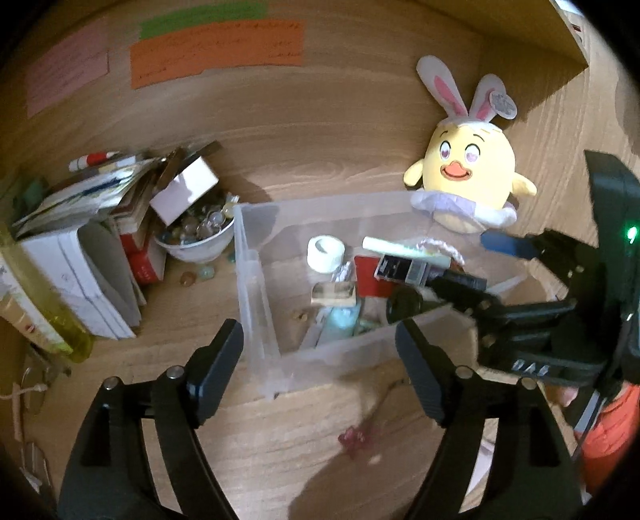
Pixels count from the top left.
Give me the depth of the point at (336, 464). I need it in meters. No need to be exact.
0.13 meters.
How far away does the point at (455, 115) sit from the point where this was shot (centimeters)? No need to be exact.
29 centimeters.
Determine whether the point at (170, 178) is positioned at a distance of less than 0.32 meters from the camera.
Yes.
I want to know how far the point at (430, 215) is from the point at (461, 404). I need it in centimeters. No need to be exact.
30 centimeters.
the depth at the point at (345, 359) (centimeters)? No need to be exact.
15 centimeters.
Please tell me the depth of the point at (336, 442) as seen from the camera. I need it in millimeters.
146 millimeters.
